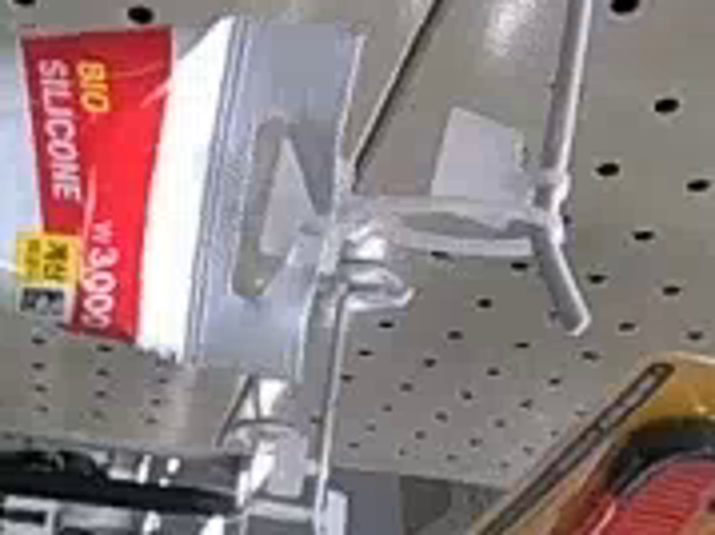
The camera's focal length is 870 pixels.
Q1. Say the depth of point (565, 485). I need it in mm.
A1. The camera is 311 millimetres from point (565, 485).

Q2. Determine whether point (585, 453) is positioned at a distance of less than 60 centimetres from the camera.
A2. yep

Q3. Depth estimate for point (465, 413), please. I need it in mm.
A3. Point (465, 413) sits about 438 millimetres away.

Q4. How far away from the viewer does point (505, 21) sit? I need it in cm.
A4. Estimated at 21.5 centimetres.

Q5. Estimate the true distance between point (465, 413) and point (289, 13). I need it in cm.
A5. Close to 27.2 centimetres.

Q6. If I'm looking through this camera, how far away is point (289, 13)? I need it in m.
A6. Its depth is about 0.210 metres.

